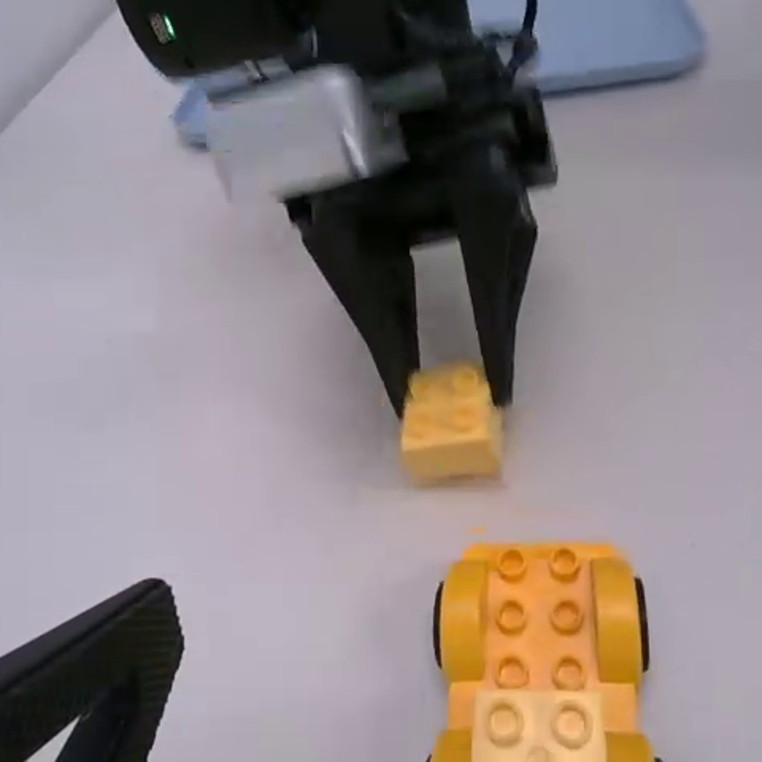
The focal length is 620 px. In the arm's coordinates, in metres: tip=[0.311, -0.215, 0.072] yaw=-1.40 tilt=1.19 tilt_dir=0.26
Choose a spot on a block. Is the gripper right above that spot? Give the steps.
Block: pixel (451, 429)
Spot straight below the gripper: (536, 723)
Offset right in the picture: about -0.023 m
Offset up in the picture: about 0.094 m
Picture right, in the arm's axes = (cos(yaw), sin(yaw)) = (cos(-1.40), sin(-1.40)) = (0.170, -0.985)
Picture up, in the arm's axes = (-sin(yaw), cos(yaw)) = (0.985, 0.170)
Move = offset right * picture right + offset up * picture up = -0.023 * (0.170, -0.985) + 0.094 * (0.985, 0.170) = (0.089, 0.039) m
New position = tip + move = (0.311, -0.215) + (0.089, 0.039) = (0.400, -0.176) m
Distance to move = sqrt(0.089^2 + 0.039^2) = 0.097 m
Lined up (within 0.02 m)? 0.097 >= 0.02, so no
